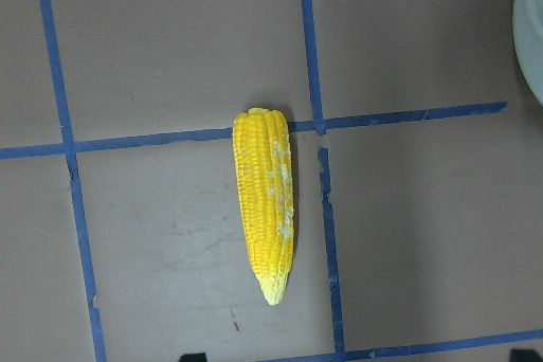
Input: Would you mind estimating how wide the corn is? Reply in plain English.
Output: The true width of the corn is 4.8 cm.
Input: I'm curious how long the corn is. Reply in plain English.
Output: Lengthwise, the corn comes in at around 18.7 cm.
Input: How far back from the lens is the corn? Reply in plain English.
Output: In camera coordinates, the corn has a depth of 43.7 cm.
